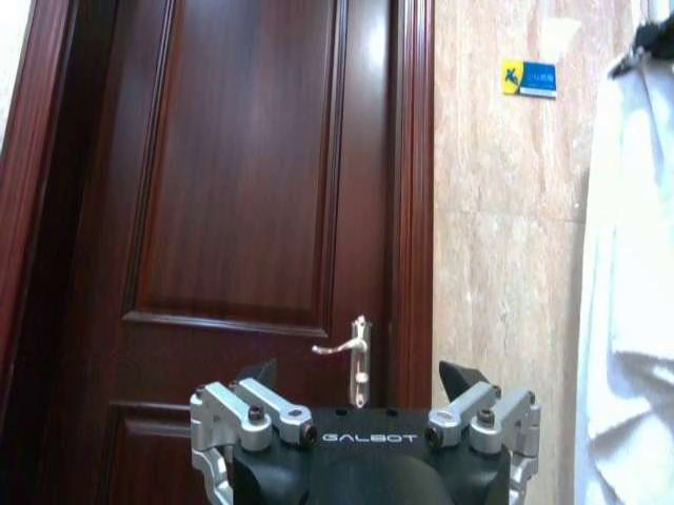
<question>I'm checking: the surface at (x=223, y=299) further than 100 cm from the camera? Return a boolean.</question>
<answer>False</answer>
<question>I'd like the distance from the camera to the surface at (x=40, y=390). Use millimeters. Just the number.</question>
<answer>649</answer>
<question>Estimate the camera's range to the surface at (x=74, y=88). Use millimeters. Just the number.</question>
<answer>702</answer>
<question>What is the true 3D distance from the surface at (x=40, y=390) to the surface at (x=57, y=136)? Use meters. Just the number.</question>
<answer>0.370</answer>
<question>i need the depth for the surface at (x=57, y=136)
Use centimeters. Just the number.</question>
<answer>66.4</answer>
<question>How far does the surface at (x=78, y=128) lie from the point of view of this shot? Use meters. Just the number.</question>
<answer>0.717</answer>
